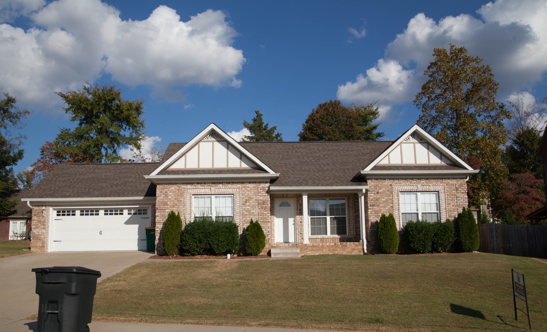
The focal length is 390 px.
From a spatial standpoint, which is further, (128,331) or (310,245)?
(310,245)

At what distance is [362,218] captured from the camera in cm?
1673

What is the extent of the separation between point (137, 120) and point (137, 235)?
2192 centimetres

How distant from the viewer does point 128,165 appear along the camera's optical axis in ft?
72.1

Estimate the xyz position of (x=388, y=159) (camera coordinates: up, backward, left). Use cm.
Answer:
(31, -1739, -516)

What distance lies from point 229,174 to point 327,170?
4.84m

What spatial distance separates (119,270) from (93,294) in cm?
721

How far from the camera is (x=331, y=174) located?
17906 mm

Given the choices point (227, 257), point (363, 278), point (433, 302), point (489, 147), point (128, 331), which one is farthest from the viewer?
point (489, 147)

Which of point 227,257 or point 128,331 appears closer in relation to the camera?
point 128,331

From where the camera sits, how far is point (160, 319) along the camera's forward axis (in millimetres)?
7555

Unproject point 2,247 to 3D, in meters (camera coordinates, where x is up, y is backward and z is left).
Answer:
(-4.76, -22.62, 15.80)

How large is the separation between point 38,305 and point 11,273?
4.80 meters

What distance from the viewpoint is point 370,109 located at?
41.9m

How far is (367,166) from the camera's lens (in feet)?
55.3

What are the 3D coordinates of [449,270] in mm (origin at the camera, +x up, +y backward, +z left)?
(-3285, -12250, -5563)

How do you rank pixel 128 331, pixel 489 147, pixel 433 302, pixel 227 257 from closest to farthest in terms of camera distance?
pixel 128 331 < pixel 433 302 < pixel 227 257 < pixel 489 147

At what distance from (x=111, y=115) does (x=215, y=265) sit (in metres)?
28.3

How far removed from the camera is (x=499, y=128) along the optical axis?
86.8ft

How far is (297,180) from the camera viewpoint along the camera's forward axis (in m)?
17.3

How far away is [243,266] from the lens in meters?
13.2

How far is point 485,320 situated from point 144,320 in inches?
259

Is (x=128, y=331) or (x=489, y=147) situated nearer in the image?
(x=128, y=331)
